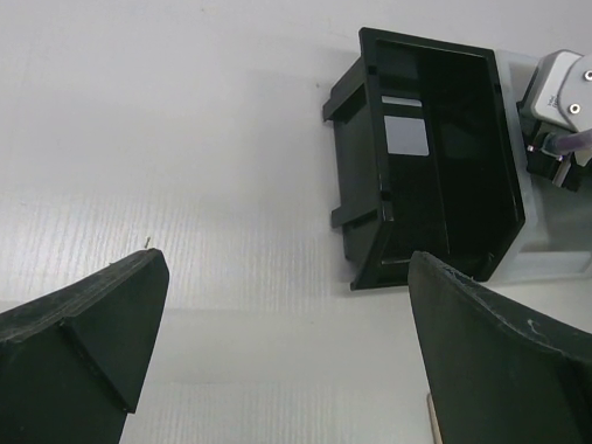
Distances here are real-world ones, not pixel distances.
est. distance the point at (577, 116) to the point at (413, 395): 22.9 cm.
Euclidean the point at (349, 285)–the point at (291, 360): 6.8 cm.
the point at (413, 395) z-depth: 35.5 cm.
